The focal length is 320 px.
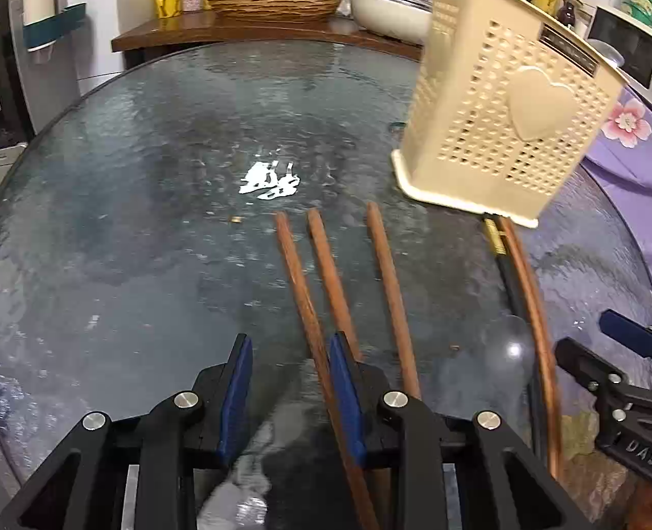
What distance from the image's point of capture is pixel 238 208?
0.181 meters

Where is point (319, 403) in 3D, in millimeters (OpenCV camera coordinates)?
(-2, 57, 121)

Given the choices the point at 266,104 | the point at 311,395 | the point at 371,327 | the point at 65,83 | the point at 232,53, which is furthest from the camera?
the point at 65,83

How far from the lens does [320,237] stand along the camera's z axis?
0.556ft

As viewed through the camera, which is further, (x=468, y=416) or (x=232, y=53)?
(x=232, y=53)

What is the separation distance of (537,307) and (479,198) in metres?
0.089

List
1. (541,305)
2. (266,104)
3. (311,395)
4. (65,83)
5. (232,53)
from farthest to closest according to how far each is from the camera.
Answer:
(65,83), (232,53), (266,104), (541,305), (311,395)

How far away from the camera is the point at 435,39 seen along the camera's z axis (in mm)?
150

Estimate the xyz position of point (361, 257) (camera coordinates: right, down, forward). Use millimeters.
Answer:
(20, -4, 173)

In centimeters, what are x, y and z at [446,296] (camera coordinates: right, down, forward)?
(6.8, 1.8, 16.7)

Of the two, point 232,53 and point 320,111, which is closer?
point 320,111

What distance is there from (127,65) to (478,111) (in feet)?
2.879

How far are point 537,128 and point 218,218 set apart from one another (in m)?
0.210

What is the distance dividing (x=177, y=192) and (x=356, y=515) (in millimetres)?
201

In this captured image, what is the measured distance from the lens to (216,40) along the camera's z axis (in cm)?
54.9

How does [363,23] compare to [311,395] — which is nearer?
[311,395]

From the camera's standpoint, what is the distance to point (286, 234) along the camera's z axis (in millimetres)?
170

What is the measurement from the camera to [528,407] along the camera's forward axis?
0.432 ft

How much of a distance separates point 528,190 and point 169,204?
25.3 cm

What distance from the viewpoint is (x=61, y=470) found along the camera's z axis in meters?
0.039

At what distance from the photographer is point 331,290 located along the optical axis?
0.497 ft

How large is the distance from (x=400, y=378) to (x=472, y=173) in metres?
0.143

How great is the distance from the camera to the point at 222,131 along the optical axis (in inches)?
9.14
